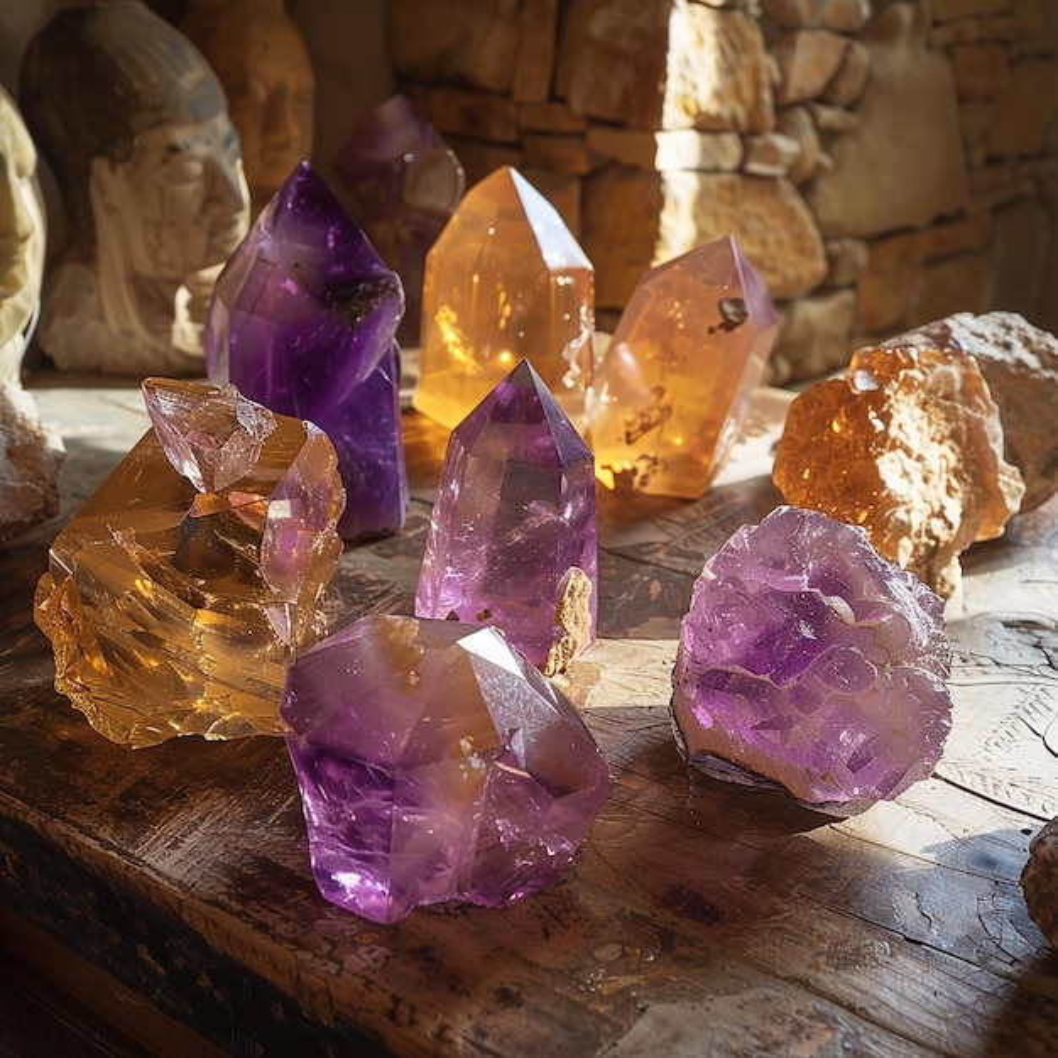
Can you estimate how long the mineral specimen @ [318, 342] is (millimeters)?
It comes to about 131 mm.
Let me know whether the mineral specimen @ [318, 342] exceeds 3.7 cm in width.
Yes
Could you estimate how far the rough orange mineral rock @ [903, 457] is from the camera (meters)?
Close to 0.770 m.
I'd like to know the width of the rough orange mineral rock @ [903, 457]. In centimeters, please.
Around 9.2 cm across.
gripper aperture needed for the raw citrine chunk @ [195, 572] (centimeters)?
The raw citrine chunk @ [195, 572]: about 8.8 cm.
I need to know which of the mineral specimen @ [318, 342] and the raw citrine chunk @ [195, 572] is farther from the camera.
The mineral specimen is deeper.
